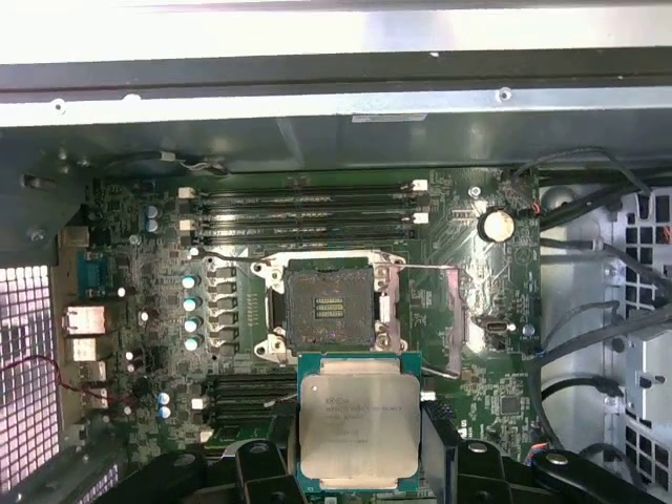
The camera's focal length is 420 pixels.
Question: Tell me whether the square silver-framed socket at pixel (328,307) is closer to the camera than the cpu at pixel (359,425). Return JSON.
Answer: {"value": false}

